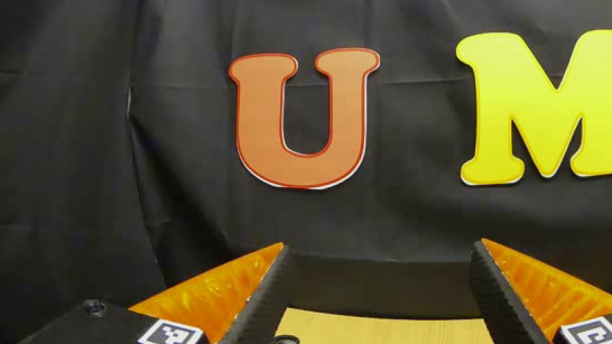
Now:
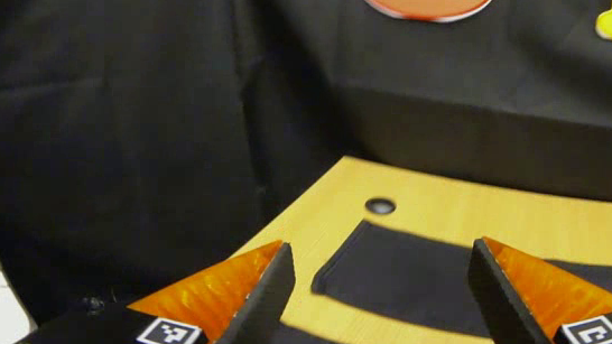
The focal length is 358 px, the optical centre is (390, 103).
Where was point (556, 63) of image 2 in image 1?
[426, 215]
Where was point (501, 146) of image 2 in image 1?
[390, 292]
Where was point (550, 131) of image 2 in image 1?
[434, 275]
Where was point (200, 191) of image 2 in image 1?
hidden
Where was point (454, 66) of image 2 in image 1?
[331, 227]
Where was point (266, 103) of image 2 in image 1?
[177, 258]
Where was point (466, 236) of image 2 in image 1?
out of view
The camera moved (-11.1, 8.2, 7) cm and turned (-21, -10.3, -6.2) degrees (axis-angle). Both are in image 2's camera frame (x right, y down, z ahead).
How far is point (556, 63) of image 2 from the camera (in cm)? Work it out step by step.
In image 1: (426, 215)
Lens distortion: too large to triangulate
Depth ≈ 53.3 cm
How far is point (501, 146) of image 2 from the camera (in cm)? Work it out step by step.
In image 1: (390, 292)
Lens distortion: too large to triangulate
Depth ≈ 60.5 cm
